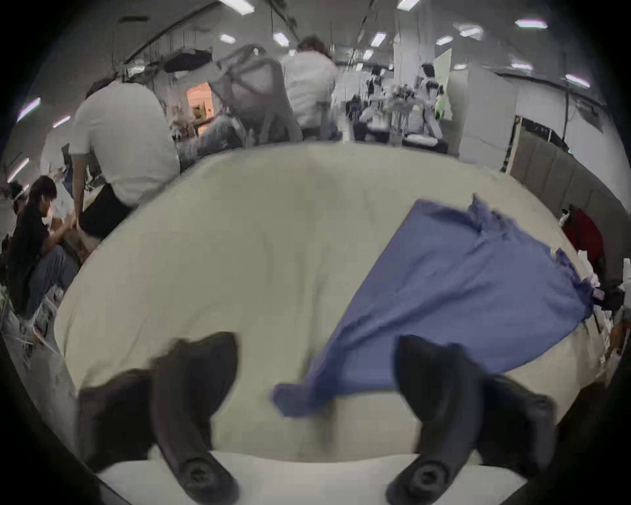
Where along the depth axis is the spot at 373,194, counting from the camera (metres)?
0.422 m.
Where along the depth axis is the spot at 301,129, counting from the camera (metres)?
0.875 m.
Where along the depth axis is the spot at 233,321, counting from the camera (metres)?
0.207 m.
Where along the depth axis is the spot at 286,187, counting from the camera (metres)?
0.469 m.
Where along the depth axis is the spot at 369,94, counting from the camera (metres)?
2.495 m.
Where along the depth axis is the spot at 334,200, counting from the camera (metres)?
0.404 m.
